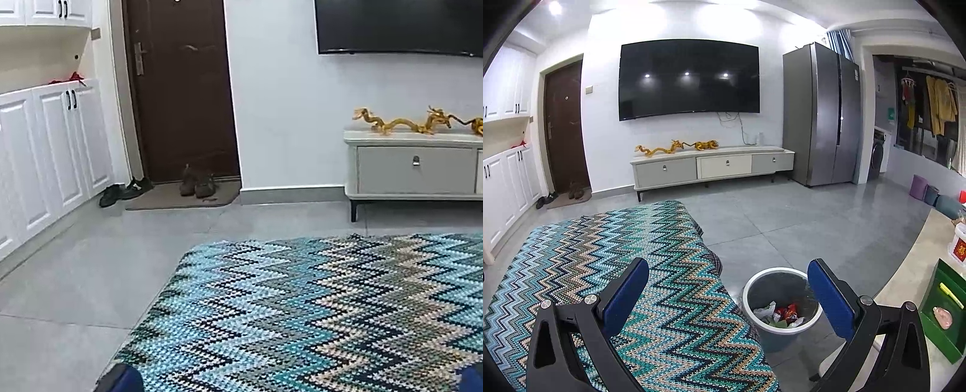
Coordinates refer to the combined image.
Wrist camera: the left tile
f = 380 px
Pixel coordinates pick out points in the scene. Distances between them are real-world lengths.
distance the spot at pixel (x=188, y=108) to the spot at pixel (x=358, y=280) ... 2.5 meters
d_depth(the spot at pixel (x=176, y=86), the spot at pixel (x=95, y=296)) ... 1.3 meters
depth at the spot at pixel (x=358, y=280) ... 0.4 meters
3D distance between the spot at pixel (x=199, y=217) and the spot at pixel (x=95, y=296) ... 0.9 meters
